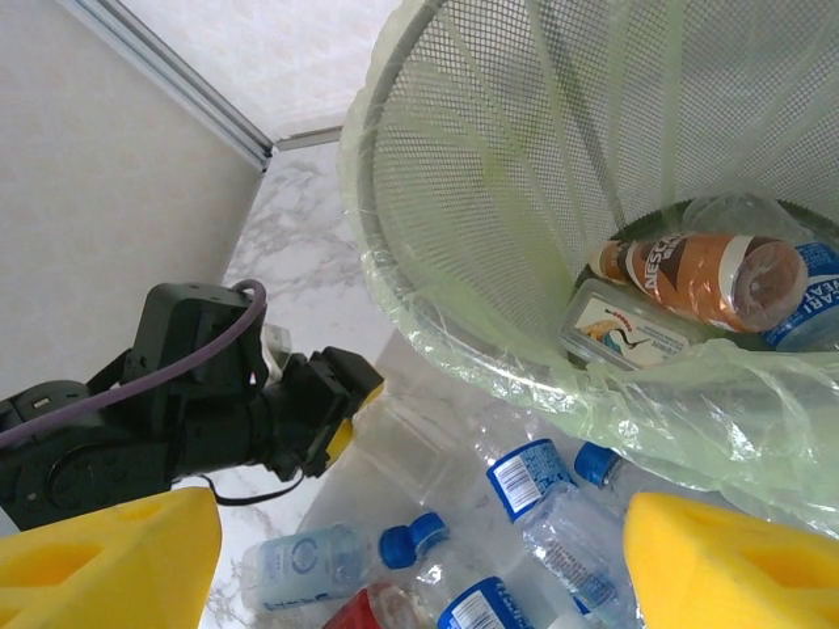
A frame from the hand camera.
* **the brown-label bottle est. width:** 5 centimeters
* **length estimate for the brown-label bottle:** 15 centimeters
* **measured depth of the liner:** 13 centimeters
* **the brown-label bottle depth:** 31 centimeters
